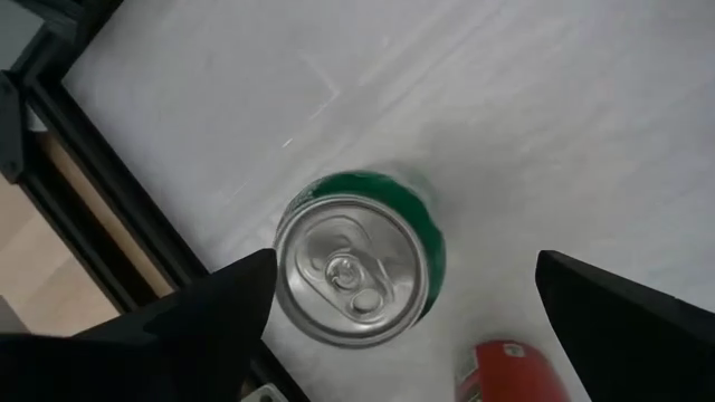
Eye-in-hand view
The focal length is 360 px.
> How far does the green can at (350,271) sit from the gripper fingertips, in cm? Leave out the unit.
1.7
